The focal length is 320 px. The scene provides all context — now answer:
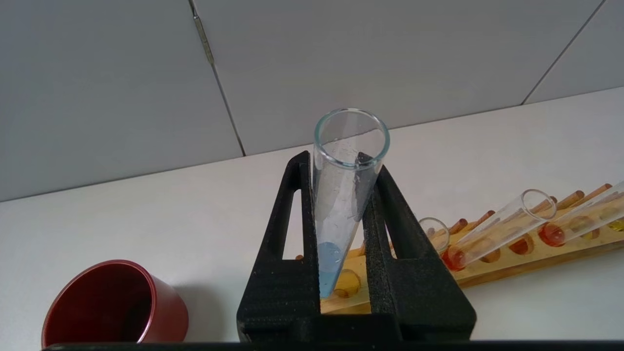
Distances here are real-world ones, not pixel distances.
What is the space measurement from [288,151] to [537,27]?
12.35 inches

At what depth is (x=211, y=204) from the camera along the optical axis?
38.6cm

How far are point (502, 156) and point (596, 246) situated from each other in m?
0.174

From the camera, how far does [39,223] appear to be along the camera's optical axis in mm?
380

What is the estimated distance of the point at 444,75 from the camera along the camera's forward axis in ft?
1.205

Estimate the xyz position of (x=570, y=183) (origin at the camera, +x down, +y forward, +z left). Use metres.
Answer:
(0.013, 0.382, -0.321)

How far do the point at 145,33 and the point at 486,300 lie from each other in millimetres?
400

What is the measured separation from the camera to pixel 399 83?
36.3 cm

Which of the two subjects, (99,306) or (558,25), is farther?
(558,25)

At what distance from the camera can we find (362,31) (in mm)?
293

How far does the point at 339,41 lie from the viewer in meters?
0.298

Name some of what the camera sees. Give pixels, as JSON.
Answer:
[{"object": "tube", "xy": [337, 214]}]

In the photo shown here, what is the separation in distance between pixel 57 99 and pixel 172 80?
0.106 metres

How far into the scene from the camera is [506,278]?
1.069ft

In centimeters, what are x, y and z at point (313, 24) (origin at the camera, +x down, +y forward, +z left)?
(-13.1, 27.7, -0.4)

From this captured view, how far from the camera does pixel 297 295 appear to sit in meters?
0.073

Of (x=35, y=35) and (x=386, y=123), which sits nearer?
(x=35, y=35)

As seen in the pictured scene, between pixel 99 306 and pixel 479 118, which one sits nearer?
pixel 99 306
